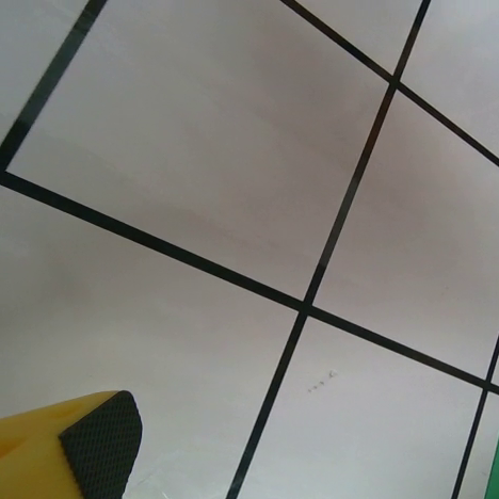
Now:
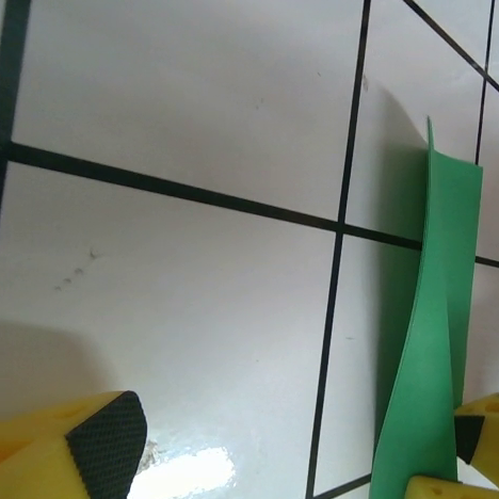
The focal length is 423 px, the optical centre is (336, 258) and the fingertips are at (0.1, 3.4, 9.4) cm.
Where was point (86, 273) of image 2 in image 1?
[326, 385]
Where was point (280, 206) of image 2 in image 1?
[448, 363]
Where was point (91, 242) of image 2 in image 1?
[331, 366]
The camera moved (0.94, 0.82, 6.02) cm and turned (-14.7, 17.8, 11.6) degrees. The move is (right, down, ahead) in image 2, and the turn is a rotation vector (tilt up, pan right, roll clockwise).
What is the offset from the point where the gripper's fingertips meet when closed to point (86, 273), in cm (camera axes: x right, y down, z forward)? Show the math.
Match in image 1: (326, 385)
Lens distortion: small
With the camera's turn undone = (326, 385) rotated by (14.7, -17.8, -11.6) degrees = (208, 289)
Disparity in x = 208 - 86 = 122 px
Pixels from centre = 208 - 336 = -128 px
Depth = (focal length * move right - pixels from centre * move ahead) / disparity = (423 * 0.94 - (-128) * 6.02) / 122 = (397.62 - (-770.56)) / 122 = 1168.18 / 122 = 9.6 cm
Right of the camera = (x - centre x) * depth / focal length = (86 - 336) * 9.6 / 423 = -5.7 cm
Down from the camera = (y - centre y) * depth / focal length = (273 - 258) * 9.6 / 423 = 0.3 cm
Offset = (right, down, depth) - fingertips = (-5.7, 0.3, 9.6) - (0.1, 3.4, 9.4) = (-5.8, -3.1, 0.2) cm
Between the fingers? no
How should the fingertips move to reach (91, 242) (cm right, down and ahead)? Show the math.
Match in image 1: (331, 366)
Lens distortion: small
With the camera's turn undone = (331, 366) rotated by (14.7, -17.8, -11.6) degrees = (209, 270)
Disparity in x = 209 - 91 = 118 px
Pixels from centre = 209 - 336 = -127 px
Depth = (focal length * move right - pixels from centre * move ahead) / disparity = (423 * 0.94 - (-127) * 6.02) / 118 = (397.62 - (-764.54)) / 118 = 1162.16 / 118 = 9.8 cm
Right of the camera = (x - centre x) * depth / focal length = (91 - 336) * 9.8 / 423 = -5.7 cm
Down from the camera = (y - centre y) * depth / focal length = (242 - 258) * 9.8 / 423 = -0.4 cm
Offset = (right, down, depth) - fingertips = (-5.7, -0.4, 9.8) - (0.1, 3.4, 9.4) = (-5.8, -3.8, 0.4) cm
Between the fingers? no
